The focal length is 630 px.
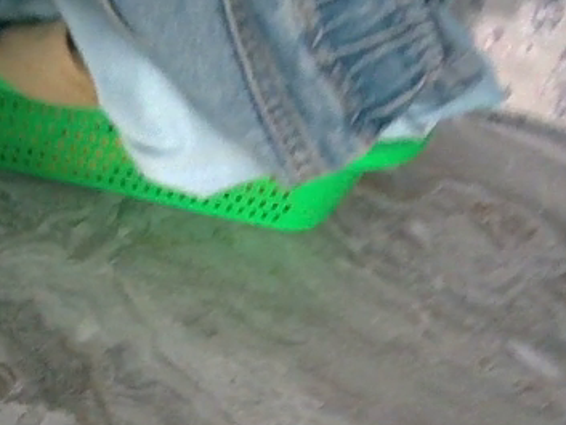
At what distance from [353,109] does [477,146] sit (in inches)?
11.49

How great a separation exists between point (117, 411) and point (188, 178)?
11.6 cm

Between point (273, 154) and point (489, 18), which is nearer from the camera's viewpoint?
point (273, 154)

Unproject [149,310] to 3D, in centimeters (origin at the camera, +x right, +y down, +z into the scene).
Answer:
(-7.3, 5.3, 33.6)

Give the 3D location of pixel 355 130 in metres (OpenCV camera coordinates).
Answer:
(0.030, -0.034, 0.278)

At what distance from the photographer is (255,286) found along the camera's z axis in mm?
368

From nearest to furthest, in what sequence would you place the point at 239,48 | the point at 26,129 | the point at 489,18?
the point at 239,48
the point at 26,129
the point at 489,18

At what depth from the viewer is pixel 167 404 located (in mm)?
298

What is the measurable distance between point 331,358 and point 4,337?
173 millimetres

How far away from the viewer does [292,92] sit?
0.882 ft

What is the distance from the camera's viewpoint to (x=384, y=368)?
34.9cm

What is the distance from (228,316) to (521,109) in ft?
1.223

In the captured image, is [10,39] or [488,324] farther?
[488,324]

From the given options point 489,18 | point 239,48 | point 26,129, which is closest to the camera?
point 239,48

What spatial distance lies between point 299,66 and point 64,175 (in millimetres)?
176

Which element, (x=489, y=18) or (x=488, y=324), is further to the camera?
(x=489, y=18)

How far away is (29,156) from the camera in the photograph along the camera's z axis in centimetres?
36.1

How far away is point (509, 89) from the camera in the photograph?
580mm

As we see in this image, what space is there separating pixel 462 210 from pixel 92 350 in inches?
11.28

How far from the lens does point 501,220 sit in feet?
1.555

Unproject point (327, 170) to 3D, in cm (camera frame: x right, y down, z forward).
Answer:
(1.9, -1.7, 27.8)

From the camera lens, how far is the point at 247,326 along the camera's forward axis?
13.60 inches

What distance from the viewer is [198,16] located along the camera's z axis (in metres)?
0.252
